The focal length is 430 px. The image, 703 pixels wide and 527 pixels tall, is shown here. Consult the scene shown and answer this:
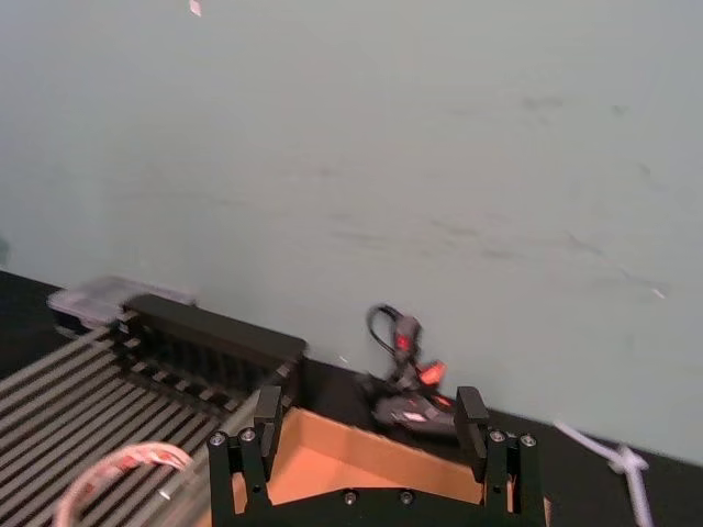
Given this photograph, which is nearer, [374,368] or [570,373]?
[570,373]

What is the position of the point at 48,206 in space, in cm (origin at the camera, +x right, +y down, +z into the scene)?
(-43.7, -9.0, 61.3)

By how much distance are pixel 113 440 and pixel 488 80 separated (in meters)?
0.42

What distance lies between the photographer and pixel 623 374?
1.160ft

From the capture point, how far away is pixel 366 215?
1.303 ft

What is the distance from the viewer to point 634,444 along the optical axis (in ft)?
1.23

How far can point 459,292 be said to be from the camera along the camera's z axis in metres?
0.39

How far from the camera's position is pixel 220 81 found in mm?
408

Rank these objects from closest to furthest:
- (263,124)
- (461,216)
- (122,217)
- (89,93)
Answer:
(461,216)
(263,124)
(89,93)
(122,217)

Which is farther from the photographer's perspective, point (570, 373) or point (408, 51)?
point (570, 373)

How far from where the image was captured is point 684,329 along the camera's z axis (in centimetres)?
32.0

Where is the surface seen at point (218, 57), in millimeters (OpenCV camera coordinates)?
(-127, -198, 400)

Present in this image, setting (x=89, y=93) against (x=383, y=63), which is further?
(x=89, y=93)

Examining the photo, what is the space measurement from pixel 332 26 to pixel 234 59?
10.5 centimetres

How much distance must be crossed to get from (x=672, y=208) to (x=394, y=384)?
25.2 centimetres

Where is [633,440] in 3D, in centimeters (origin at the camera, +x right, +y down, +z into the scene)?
(24.4, 15.0, 37.4)

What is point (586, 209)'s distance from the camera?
316 mm

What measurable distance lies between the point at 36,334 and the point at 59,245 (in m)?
0.15

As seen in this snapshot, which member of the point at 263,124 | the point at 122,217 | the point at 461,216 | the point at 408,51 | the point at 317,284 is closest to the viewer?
the point at 408,51

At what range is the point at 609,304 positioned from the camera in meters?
0.34

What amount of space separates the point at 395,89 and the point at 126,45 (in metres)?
0.30

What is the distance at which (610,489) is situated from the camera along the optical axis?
0.34 meters

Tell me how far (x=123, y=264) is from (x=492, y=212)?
1.614ft
